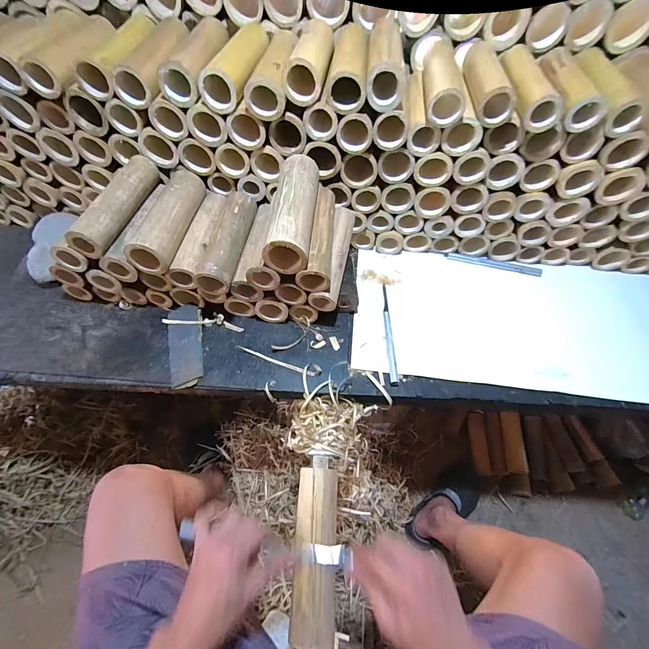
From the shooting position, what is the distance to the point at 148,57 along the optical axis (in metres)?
0.436

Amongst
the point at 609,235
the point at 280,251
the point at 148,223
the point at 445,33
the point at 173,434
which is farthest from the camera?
the point at 173,434

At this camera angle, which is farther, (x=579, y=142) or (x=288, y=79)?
(x=579, y=142)

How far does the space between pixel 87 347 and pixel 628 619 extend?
134.7 cm

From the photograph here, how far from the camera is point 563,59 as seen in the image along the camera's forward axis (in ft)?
1.554

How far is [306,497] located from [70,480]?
0.833 m

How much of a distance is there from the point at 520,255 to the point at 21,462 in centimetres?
123.9

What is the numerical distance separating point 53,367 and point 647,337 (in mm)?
987

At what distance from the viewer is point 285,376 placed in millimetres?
472

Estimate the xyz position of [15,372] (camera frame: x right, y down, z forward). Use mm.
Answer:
(-462, 72, 476)

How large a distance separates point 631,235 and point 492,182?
276 millimetres

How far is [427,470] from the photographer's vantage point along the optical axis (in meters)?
0.957

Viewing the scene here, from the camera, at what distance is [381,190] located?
21.22 inches

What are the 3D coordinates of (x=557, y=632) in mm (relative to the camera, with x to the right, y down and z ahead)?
(281, 371, 385)

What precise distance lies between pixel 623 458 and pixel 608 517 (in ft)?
0.566

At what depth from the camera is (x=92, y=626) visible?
1.199 feet

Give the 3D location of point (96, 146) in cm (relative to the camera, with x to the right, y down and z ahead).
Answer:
(-36.8, -28.8, 51.6)

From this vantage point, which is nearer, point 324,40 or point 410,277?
point 324,40

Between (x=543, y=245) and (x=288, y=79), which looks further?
(x=543, y=245)

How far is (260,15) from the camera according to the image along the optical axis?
0.491m

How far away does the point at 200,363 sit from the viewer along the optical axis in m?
0.482

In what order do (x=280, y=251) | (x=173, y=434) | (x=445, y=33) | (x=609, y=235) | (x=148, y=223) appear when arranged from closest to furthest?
1. (x=280, y=251)
2. (x=148, y=223)
3. (x=445, y=33)
4. (x=609, y=235)
5. (x=173, y=434)

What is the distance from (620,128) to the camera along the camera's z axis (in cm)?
43.6
